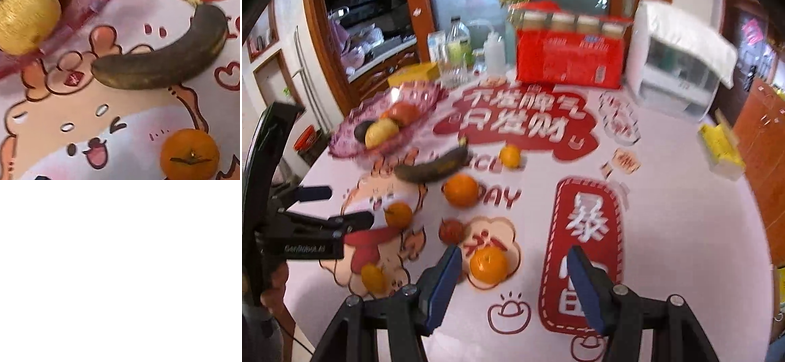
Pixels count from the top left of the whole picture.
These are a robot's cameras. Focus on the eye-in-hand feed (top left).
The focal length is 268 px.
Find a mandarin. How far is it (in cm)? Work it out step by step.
Pixel: (189, 157)
Endpoints: (160, 157), (219, 157)
Size in the image = 219 - 160 = 59 px
Actual size ≈ 3.9 cm
Depth = focal length * actual size / size in the image = 268 * 3.9 / 59 = 17.7 cm
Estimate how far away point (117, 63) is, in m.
0.207
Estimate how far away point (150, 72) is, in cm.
20.1
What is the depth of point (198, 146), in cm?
16.8
